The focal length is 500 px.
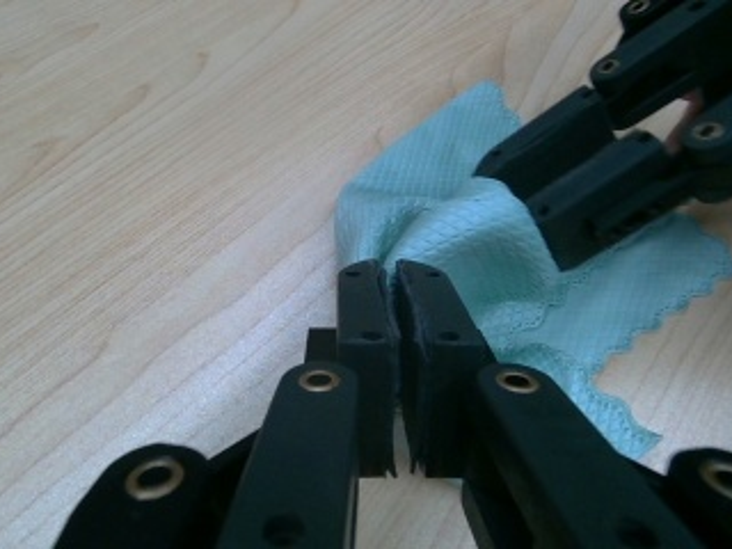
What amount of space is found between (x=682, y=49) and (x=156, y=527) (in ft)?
0.52

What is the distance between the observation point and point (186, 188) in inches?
7.43

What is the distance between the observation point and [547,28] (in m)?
0.26

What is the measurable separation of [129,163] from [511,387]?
179 mm

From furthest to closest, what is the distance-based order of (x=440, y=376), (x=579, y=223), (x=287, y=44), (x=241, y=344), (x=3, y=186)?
1. (x=287, y=44)
2. (x=3, y=186)
3. (x=241, y=344)
4. (x=579, y=223)
5. (x=440, y=376)

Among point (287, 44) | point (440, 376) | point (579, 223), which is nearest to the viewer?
point (440, 376)

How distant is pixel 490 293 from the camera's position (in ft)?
0.50

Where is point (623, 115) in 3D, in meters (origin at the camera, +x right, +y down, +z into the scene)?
(0.073, -0.045, 0.144)

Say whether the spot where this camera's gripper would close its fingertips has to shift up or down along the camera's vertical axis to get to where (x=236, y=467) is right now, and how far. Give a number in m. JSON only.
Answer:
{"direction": "down", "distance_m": 0.019}

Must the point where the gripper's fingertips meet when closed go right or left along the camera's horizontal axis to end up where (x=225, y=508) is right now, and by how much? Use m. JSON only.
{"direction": "left", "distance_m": 0.022}

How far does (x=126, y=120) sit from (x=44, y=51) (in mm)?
69

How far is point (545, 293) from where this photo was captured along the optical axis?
164 millimetres

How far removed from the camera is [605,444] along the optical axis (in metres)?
0.06

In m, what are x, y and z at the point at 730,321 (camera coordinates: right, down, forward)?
(0.124, 0.016, 0.176)

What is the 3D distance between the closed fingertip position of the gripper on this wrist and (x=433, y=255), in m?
0.02

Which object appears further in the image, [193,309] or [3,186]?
[3,186]

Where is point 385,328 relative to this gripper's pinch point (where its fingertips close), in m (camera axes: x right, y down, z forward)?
(-0.001, 0.003, -0.029)

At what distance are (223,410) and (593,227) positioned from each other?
115mm

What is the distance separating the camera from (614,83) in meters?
0.14

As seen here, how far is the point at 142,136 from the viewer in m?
0.20

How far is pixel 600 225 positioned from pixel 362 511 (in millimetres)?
98

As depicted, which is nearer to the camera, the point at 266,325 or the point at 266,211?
the point at 266,325

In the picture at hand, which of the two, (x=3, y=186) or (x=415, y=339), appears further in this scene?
(x=3, y=186)

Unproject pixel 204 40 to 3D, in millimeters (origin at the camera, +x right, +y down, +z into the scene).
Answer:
(-80, -116, 240)

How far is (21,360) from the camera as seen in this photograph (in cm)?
14.8

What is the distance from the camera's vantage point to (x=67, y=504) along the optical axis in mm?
128

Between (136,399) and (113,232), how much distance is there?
66 millimetres
